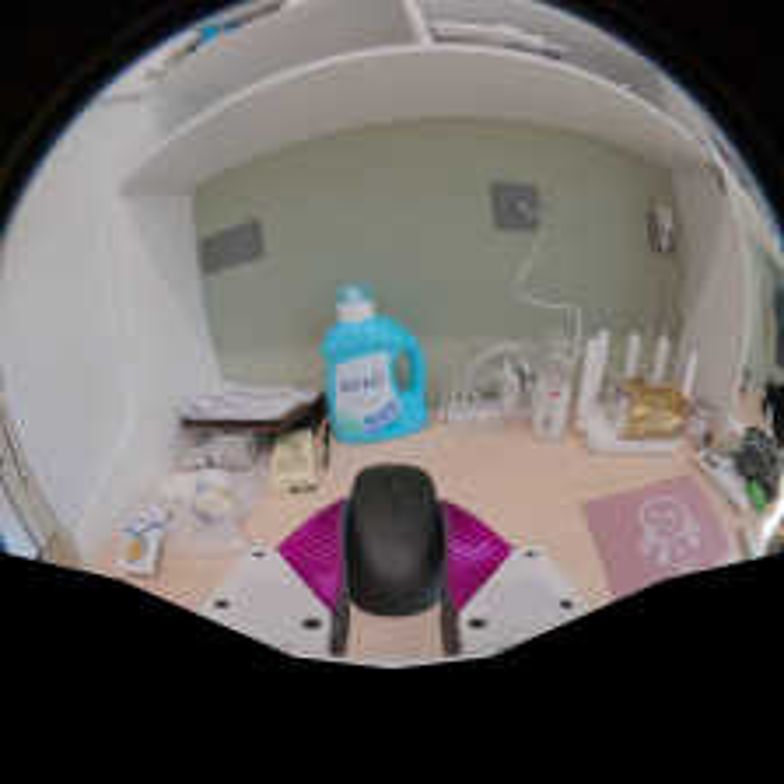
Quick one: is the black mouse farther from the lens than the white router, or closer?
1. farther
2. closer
2.
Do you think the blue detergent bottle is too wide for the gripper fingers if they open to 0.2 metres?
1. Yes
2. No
2.
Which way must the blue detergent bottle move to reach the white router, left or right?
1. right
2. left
1.
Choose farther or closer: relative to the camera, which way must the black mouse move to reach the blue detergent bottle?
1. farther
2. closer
1.
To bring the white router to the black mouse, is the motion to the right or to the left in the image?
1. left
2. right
1.
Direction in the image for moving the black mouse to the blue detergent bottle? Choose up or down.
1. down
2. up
2.
